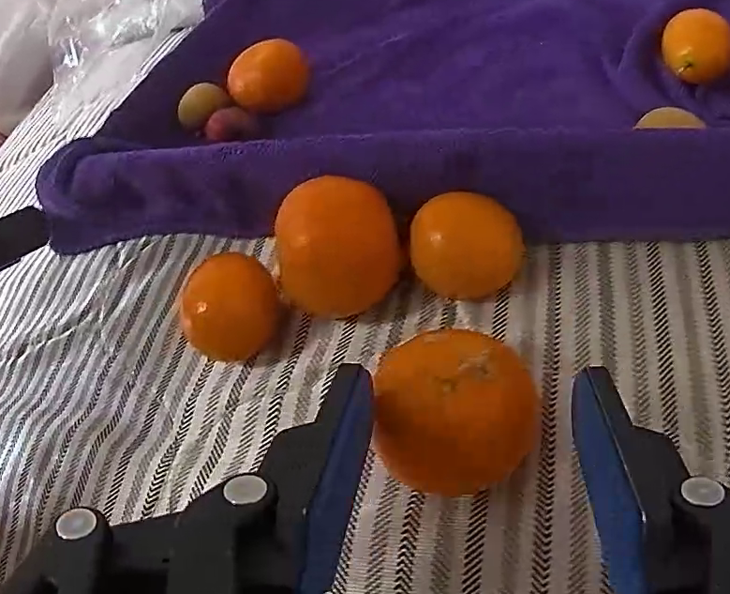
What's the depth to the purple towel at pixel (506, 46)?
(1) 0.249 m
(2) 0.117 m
(1)
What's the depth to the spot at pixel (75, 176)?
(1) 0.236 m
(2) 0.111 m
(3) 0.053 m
(1)
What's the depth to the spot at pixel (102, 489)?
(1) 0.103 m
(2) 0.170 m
(2)
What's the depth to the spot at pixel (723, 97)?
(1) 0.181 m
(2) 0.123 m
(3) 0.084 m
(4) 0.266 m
(1)
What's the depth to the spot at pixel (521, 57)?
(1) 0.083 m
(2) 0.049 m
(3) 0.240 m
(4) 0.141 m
(3)
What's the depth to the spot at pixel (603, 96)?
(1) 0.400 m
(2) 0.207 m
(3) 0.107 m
(2)
